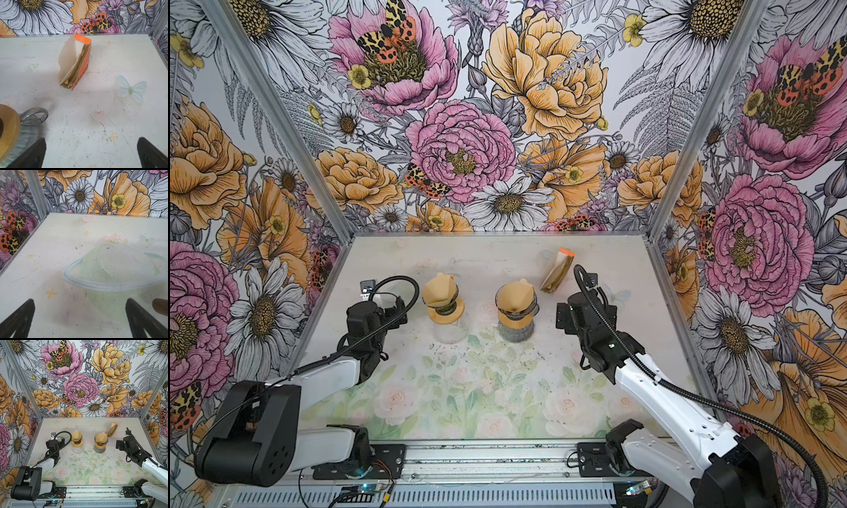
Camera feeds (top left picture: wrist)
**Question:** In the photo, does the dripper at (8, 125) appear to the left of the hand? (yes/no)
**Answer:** Yes.

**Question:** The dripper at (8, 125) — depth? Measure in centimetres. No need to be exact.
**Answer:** 16

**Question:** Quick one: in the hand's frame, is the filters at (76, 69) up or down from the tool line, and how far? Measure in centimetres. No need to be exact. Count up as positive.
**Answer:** +1

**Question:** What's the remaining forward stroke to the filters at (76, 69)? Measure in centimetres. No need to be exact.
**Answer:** 20

